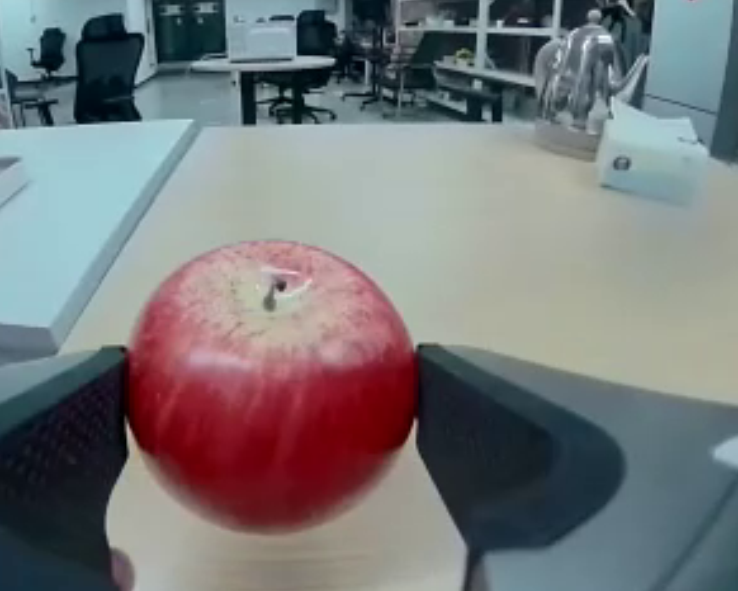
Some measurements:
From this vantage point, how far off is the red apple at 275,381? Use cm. 7.4cm
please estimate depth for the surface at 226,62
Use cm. 191.6cm
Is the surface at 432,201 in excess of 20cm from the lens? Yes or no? yes
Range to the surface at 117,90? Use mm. 1599mm
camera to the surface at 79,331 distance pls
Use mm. 208mm
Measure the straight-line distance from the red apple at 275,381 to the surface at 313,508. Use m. 0.034m
